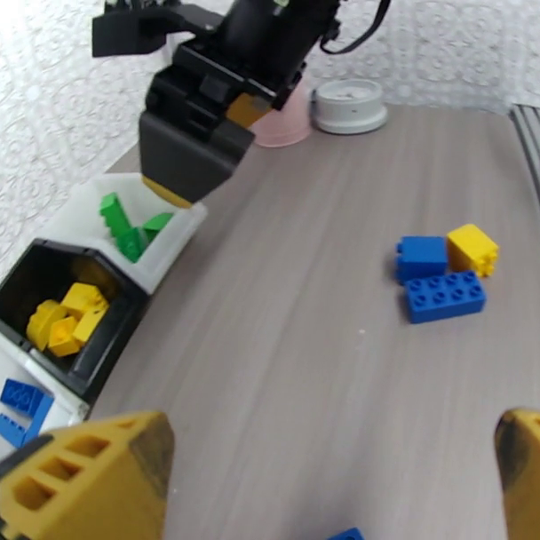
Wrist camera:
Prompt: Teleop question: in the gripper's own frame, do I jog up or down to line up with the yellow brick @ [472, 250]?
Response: The gripper should go down.

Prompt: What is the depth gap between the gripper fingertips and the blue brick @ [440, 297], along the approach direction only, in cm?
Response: The blue brick @ [440, 297] is 18.2 cm ahead.

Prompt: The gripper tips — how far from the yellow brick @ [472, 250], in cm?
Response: The yellow brick @ [472, 250] is 24.9 cm away.

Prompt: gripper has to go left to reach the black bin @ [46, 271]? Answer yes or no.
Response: yes

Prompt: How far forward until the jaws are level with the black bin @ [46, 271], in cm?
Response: 23.8 cm.

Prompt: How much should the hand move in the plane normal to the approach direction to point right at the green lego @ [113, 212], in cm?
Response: In the gripper's own frame, pointing the fingers straight at the green lego @ [113, 212] calls for a shift of 24.5 cm to the left and 3.9 cm down.

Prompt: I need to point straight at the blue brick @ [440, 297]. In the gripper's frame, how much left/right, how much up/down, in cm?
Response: The gripper should go 9.1 cm to the right and 7.4 cm down.

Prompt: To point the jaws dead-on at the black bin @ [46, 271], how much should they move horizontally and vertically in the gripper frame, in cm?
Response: The alignment correction needed for the black bin @ [46, 271] in the end effector's frame is 33.1 cm to the left and 8.5 cm down.

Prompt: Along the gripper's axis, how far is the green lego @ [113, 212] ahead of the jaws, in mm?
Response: Close to 296 mm.

